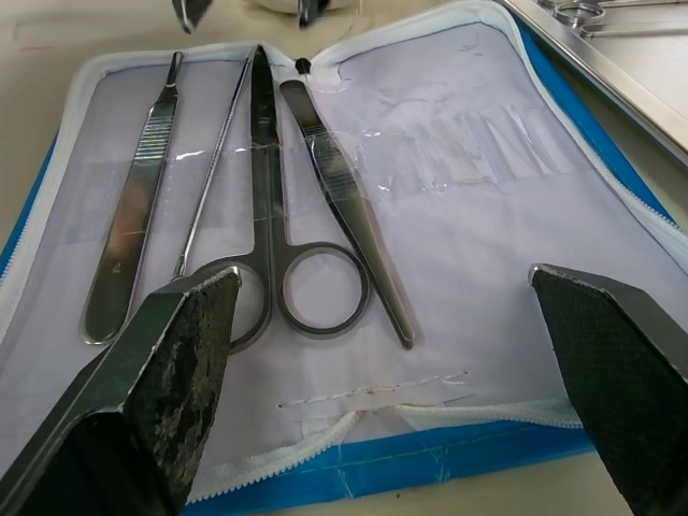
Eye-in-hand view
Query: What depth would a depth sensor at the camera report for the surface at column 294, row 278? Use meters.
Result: 0.112
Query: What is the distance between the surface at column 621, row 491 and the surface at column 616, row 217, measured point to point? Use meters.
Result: 0.072
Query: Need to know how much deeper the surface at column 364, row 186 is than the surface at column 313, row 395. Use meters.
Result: 0.035
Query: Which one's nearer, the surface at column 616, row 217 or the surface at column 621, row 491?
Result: surface at column 621, row 491
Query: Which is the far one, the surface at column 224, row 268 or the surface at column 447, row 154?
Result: surface at column 447, row 154
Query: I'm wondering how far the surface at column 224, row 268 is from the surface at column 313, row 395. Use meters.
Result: 0.035
